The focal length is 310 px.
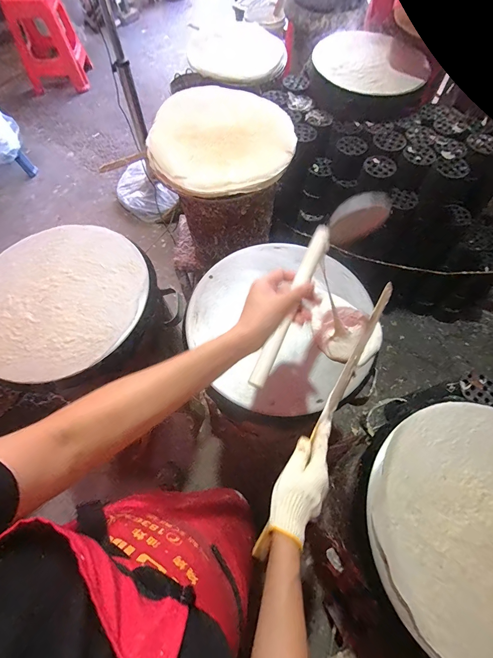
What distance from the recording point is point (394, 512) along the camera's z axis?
18.46 inches

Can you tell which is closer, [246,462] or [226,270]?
[226,270]

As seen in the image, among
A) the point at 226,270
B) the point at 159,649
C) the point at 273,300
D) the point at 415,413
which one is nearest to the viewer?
the point at 159,649

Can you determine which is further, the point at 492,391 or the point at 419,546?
the point at 492,391

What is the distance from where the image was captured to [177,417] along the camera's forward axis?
1322mm

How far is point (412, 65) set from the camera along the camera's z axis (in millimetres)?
1074

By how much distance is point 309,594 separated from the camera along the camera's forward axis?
1.075 metres

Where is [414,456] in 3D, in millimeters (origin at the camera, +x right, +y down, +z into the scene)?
(277, 209, 508)

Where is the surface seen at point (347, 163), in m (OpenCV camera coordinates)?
(0.340, -0.559, 1.041)

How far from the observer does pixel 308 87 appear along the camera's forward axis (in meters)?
1.145

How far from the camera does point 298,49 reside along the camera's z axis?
1938 millimetres

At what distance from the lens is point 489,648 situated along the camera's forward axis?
405 millimetres

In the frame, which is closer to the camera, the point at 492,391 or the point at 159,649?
the point at 159,649

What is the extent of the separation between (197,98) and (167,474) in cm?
128.8

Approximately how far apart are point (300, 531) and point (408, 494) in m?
0.197

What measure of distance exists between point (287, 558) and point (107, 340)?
472 mm

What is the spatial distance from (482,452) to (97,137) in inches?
102.28

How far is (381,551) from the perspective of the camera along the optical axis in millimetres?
444

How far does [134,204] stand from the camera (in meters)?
1.708

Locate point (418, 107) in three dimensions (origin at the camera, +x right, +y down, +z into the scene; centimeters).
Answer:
(60.1, -77.5, 108.1)

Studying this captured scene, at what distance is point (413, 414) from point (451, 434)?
0.210 ft

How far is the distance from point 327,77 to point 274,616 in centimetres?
138.0

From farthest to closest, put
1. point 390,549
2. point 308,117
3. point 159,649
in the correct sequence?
point 308,117
point 390,549
point 159,649
